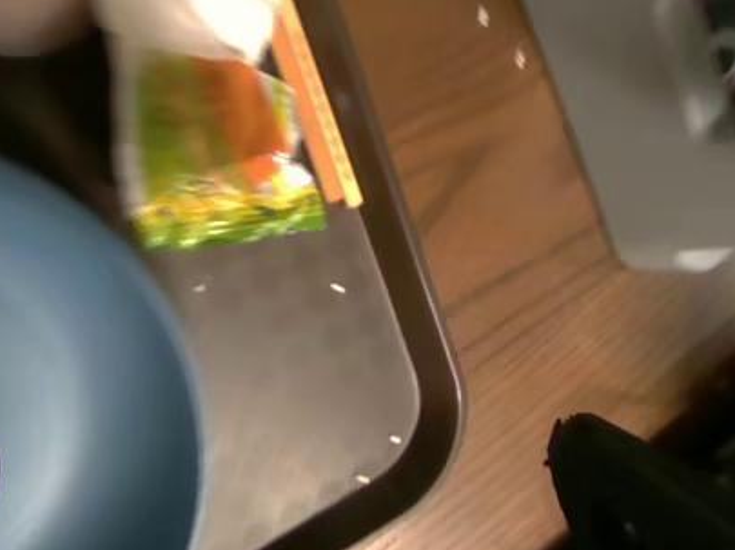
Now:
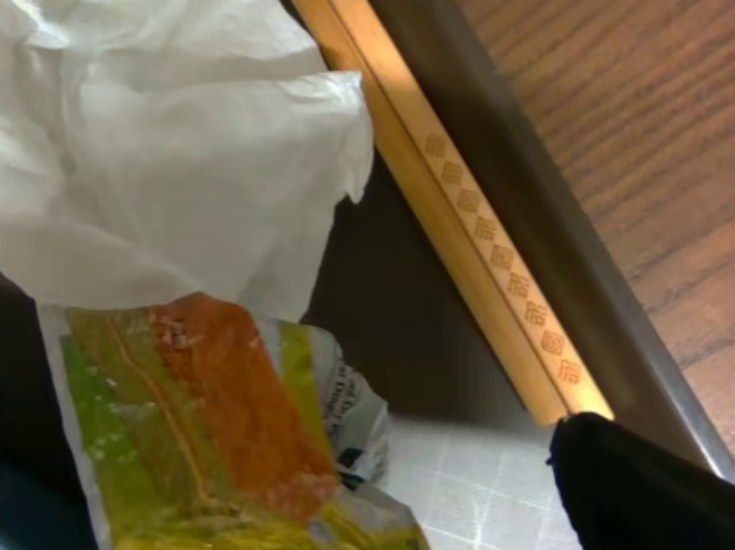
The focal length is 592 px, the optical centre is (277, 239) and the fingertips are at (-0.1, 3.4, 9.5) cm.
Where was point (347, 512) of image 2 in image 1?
[286, 178]
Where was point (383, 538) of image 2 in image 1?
[300, 193]
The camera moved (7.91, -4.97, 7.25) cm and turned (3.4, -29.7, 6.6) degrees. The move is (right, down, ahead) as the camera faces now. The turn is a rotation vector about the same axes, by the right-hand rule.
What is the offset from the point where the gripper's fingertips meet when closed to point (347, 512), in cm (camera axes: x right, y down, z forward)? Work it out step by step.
Same point in image 1: (286, 178)
Lens distortion: small
Without the rotation = (286, 178) rotated by (-3.4, 29.7, -6.6) degrees = (618, 187)
Parallax in y = 187 - 512 = -325 px
Pixels from centre = 187 - 239 = -52 px
Depth = (focal length * move down - pixels from centre * move ahead) / parallax = (592 * (-4.97) - (-52) * 7.25) / (-325) = (-2942.24 - (-377)) / (-325) = -2565.24 / (-325) = 7.9 cm
Right of the camera = (x - centre x) * depth / focal length = (347 - 277) * 7.9 / 592 = 0.9 cm
Down from the camera = (y - centre y) * depth / focal length = (512 - 239) * 7.9 / 592 = 3.6 cm
Offset = (right, down, depth) - fingertips = (0.9, 3.6, 7.9) - (-0.1, 3.4, 9.5) = (1.0, 0.2, -1.6) cm
Between the fingers? yes
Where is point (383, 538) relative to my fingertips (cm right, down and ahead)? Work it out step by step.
Same point in image 1: (300, 193)
Lens distortion: small
Without the rotation = (300, 193) rotated by (-3.4, 29.7, -6.6) degrees = (640, 201)
Parallax in y = 201 - 538 = -337 px
Pixels from centre = 201 - 239 = -38 px
Depth = (focal length * move down - pixels from centre * move ahead) / parallax = (592 * (-4.97) - (-38) * 7.25) / (-337) = (-2942.24 - (-275.5)) / (-337) = -2666.74 / (-337) = 7.9 cm
Right of the camera = (x - centre x) * depth / focal length = (383 - 277) * 7.9 / 592 = 1.4 cm
Down from the camera = (y - centre y) * depth / focal length = (538 - 239) * 7.9 / 592 = 4.0 cm
Offset = (right, down, depth) - fingertips = (1.4, 4.0, 7.9) - (-0.1, 3.4, 9.5) = (1.5, 0.6, -1.6) cm
Between the fingers? yes
